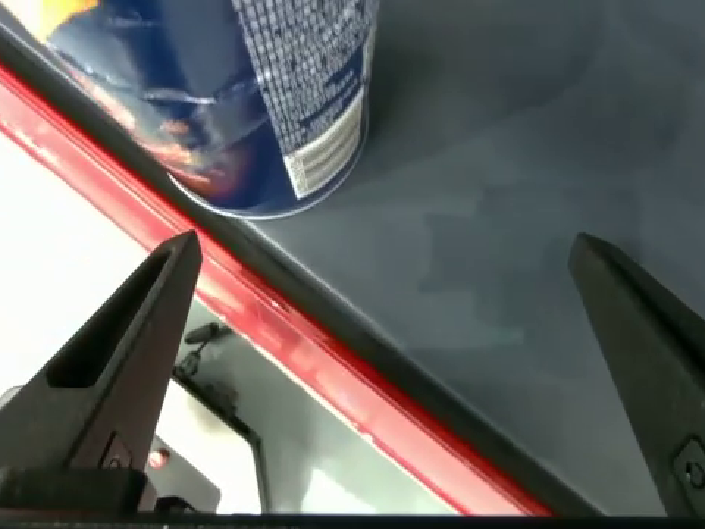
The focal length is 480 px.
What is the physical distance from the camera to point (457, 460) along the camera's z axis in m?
0.144

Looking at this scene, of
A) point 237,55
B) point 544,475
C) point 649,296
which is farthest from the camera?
point 544,475

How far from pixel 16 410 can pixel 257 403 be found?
996 millimetres

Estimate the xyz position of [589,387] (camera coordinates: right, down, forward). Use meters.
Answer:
(0.072, 0.037, 0.147)

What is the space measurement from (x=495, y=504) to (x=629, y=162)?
117mm

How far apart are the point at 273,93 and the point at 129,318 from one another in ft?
0.170

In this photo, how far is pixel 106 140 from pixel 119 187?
18 mm

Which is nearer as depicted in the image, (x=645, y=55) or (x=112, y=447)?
(x=112, y=447)

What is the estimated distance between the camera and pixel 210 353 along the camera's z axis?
3.360 ft

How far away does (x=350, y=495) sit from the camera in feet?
3.389

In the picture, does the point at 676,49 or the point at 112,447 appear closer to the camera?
the point at 112,447

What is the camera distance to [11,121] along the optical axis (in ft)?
0.543

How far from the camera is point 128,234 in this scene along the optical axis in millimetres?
162

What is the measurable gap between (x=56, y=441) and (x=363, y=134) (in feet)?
0.367

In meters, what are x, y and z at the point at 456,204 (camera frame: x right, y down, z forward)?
(0.033, -0.019, 0.155)

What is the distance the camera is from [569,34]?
164 mm

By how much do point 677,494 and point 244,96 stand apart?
0.328 ft

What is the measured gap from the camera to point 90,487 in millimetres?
63

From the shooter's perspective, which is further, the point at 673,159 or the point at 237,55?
the point at 673,159

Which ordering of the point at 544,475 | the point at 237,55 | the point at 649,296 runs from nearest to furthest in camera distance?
the point at 237,55, the point at 649,296, the point at 544,475

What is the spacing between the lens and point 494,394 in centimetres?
14.5

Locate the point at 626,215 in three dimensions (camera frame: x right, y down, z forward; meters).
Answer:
(0.089, -0.016, 0.156)

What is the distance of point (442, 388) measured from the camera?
0.146m
